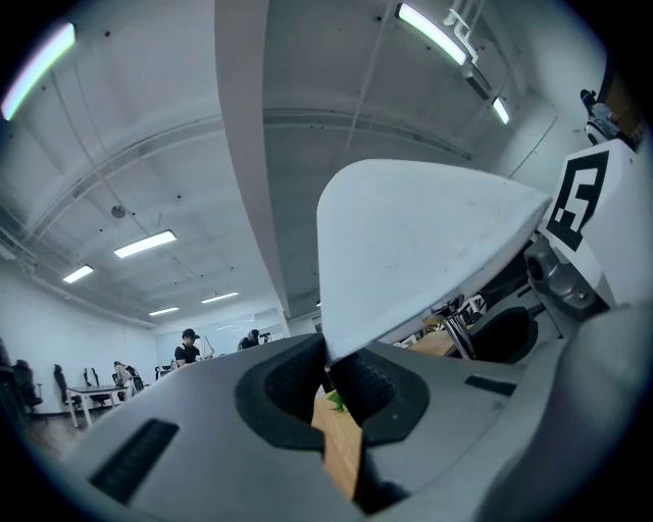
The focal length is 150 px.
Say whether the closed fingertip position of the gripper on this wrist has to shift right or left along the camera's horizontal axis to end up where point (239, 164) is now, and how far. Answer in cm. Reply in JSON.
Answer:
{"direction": "left", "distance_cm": 58.6}

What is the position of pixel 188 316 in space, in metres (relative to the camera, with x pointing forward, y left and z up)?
(4.222, 4.842, -2.054)

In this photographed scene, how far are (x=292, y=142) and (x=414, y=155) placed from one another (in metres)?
2.871

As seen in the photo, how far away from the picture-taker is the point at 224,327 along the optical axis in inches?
187.35

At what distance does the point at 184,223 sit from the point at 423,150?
5.621 m

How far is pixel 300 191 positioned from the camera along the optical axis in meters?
3.027

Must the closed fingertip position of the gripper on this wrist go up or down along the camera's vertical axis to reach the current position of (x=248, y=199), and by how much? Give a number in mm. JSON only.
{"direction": "up", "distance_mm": 540}

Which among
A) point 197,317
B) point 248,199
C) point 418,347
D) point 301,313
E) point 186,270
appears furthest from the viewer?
point 301,313

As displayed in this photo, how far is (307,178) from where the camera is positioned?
2829 mm

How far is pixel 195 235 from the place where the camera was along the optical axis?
9.407 feet

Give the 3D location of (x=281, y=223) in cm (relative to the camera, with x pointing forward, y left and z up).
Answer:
(360.4, 106.5, 84.4)

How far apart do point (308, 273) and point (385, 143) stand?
200.52 inches

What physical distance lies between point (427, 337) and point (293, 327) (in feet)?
24.626

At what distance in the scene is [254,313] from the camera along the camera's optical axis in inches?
212.28

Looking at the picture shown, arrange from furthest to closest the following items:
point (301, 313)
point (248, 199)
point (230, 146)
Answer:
point (301, 313), point (248, 199), point (230, 146)

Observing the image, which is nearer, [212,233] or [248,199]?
[248,199]

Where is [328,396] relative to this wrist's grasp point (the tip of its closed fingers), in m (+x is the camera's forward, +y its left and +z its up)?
(0.624, -0.008, -0.759)

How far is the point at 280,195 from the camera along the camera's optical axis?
2929mm

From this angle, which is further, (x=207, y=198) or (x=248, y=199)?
(x=207, y=198)

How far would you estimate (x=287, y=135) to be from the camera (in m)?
1.959

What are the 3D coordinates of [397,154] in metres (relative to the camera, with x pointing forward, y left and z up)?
(2.869, -1.597, 2.317)

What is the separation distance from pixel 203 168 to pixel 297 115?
1.637m

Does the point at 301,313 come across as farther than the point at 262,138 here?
Yes

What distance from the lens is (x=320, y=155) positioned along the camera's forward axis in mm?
2473

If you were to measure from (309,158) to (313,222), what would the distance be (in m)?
1.767

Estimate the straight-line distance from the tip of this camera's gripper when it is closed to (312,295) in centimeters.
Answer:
789.3

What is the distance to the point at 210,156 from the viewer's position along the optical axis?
5.753 feet
